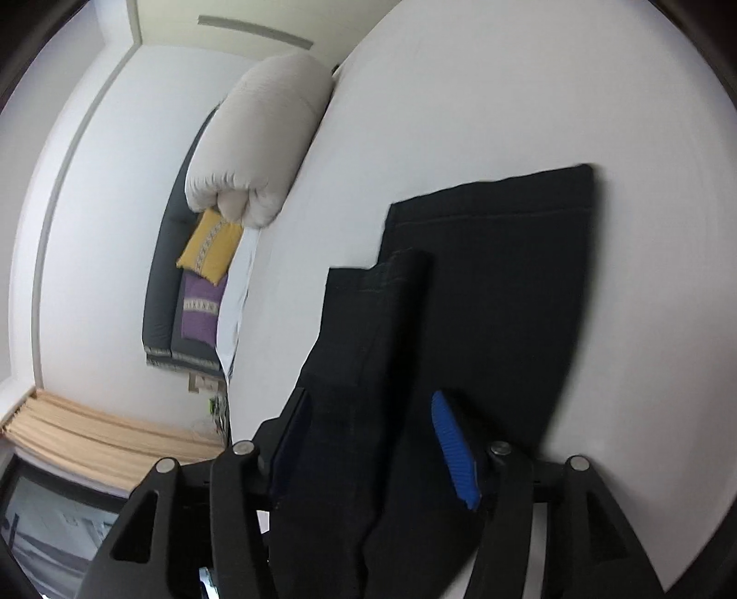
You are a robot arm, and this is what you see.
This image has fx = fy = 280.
### How far away from the viewer does the puffy pale duvet at [258, 138] sit?
about 722 mm

### How far from the camera would you say the yellow pillow at [210, 247] is?
about 1512 mm

### What's the distance from my viewpoint to the purple pillow at [201, 311]?
about 1461 mm

### What margin of depth does point [199, 411] have over point [484, 464]?
about 1805 mm

